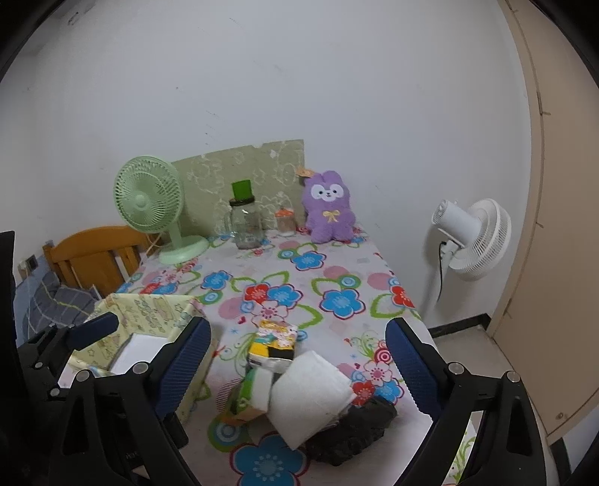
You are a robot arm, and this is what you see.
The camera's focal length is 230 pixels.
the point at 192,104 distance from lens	559 mm
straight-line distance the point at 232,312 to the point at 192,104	640 mm
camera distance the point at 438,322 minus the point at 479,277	459 mm
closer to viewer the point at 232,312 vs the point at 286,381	The point at 286,381
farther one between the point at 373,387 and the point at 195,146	The point at 195,146
